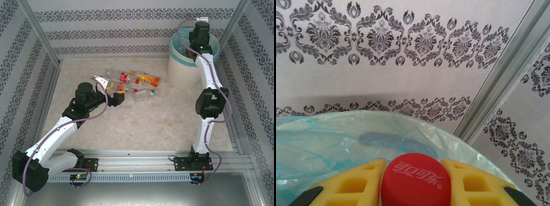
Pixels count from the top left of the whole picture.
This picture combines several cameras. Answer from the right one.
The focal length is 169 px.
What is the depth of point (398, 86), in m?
0.258
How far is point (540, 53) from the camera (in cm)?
25.2
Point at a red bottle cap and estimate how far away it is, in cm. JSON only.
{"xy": [415, 173], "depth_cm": 7.4}
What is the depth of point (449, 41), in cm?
23.2
